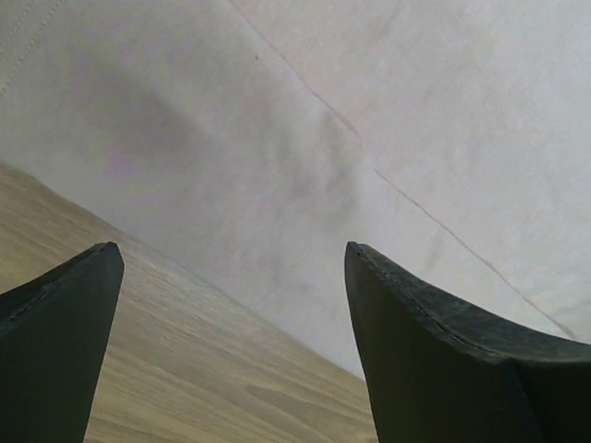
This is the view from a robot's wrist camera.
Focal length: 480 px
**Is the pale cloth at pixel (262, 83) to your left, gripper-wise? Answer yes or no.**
No

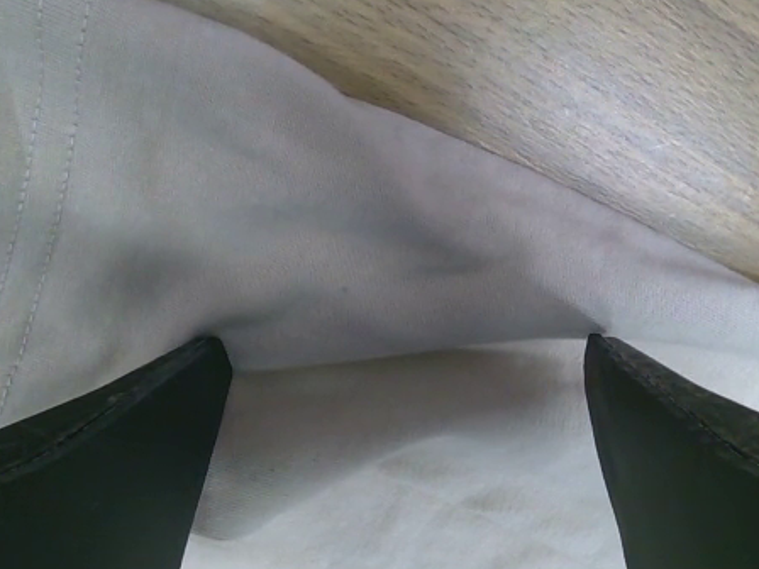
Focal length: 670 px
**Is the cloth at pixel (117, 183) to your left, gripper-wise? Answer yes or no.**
Yes

